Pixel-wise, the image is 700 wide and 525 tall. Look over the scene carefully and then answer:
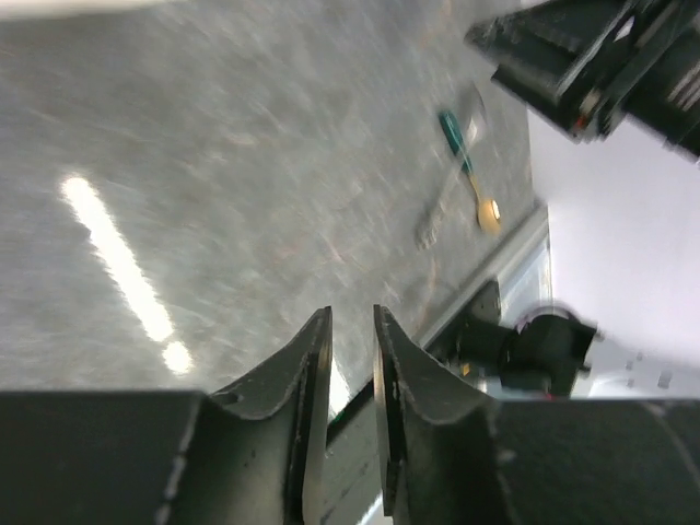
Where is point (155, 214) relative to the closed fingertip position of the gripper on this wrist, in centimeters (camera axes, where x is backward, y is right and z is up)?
(-9.6, -11.4, 4.7)

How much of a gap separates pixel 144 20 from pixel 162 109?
0.046 meters

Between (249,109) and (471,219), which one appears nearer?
(249,109)

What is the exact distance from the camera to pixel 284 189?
0.311 metres

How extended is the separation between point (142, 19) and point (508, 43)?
0.217 m

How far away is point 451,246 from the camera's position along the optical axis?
49.7 centimetres

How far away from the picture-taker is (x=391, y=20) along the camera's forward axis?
1.205 feet

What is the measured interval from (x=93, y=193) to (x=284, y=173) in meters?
0.126

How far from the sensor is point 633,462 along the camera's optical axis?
3.1 centimetres

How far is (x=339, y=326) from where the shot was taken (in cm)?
37.6

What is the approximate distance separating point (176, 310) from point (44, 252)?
0.078 m

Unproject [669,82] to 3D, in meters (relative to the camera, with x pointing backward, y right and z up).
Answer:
(-0.248, 0.183, 0.106)

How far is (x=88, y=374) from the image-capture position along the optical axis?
0.759ft

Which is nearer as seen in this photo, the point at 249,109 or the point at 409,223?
the point at 249,109

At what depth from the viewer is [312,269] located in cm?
34.2

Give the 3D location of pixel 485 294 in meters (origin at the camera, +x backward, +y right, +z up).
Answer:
(-0.563, 0.169, -0.040)

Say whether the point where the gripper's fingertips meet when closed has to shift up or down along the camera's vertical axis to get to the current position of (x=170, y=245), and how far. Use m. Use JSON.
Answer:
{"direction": "up", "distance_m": 0.030}

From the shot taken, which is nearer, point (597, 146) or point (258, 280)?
point (258, 280)

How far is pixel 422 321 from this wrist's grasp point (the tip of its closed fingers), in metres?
0.338

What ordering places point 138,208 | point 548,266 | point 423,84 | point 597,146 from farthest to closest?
point 548,266 > point 597,146 > point 423,84 > point 138,208

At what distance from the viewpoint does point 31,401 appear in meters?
0.035

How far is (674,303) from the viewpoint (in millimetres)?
654

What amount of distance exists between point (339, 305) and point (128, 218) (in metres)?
0.186

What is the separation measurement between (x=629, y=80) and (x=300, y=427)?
0.271m

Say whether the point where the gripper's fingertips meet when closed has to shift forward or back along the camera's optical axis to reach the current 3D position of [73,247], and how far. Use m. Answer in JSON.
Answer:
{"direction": "forward", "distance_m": 0.069}

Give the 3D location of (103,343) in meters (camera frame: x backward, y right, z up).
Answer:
(-0.235, -0.140, -0.044)

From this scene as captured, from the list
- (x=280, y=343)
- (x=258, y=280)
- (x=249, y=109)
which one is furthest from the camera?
(x=280, y=343)
